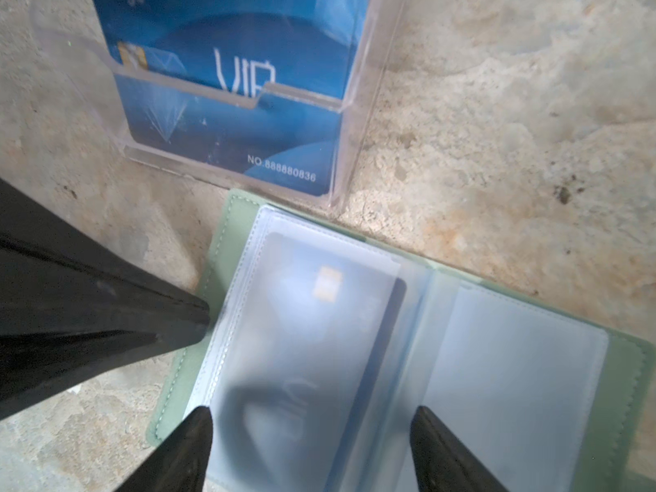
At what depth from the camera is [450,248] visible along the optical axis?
0.112 m

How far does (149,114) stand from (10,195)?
5.3cm

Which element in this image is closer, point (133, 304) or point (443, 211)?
point (133, 304)

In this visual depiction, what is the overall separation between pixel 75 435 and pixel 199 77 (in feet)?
0.489

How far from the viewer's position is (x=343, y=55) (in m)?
0.078

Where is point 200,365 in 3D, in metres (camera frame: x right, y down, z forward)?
(-0.051, 0.045, 0.105)

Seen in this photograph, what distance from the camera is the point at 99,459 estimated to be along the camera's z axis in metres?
0.107

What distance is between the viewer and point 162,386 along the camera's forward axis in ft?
0.360

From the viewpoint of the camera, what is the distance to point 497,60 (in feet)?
0.395

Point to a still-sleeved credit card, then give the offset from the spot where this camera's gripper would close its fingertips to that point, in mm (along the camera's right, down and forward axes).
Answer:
[310,324], offset (2, -29, 10)

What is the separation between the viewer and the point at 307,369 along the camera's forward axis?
0.099 meters

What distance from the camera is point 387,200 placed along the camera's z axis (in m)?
0.115

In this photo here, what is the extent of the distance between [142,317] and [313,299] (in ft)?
0.182

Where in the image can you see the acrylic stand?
[359, 107]

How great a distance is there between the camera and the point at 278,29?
7.9 centimetres

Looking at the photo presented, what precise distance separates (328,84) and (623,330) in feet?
0.422

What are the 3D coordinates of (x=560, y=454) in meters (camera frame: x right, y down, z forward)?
(0.077, 0.065, 0.095)

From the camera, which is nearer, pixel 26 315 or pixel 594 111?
pixel 26 315

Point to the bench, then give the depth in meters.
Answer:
(523, 127), 0.116 meters
